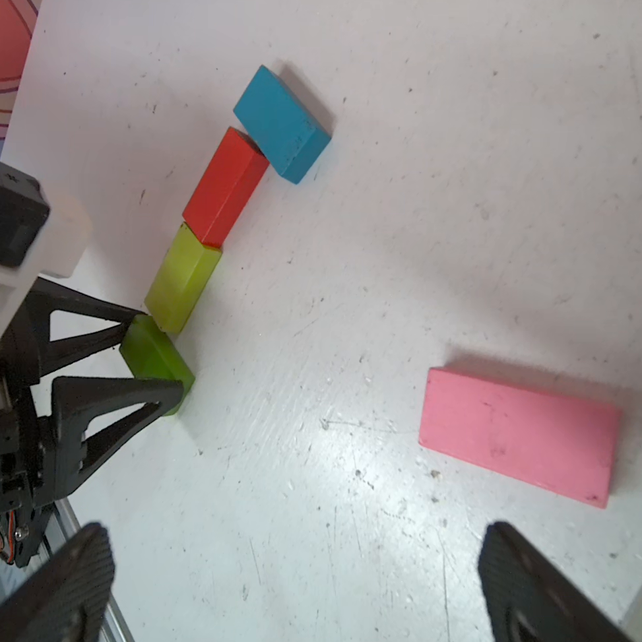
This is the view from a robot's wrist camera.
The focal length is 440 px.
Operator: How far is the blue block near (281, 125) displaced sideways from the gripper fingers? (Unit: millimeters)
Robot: Left: 14 millimeters.
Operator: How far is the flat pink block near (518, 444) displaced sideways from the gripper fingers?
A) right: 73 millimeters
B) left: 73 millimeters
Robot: A) right: 73 millimeters
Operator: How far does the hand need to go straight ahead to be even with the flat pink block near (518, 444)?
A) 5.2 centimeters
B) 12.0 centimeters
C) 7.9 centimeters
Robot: A) 5.2 centimeters
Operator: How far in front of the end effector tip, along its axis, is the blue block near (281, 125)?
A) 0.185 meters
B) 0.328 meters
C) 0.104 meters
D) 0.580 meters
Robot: A) 0.185 meters
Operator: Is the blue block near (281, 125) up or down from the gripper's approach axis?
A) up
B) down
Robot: A) up
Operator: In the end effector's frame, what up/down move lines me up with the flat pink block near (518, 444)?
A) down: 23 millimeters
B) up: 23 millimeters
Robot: A) down: 23 millimeters
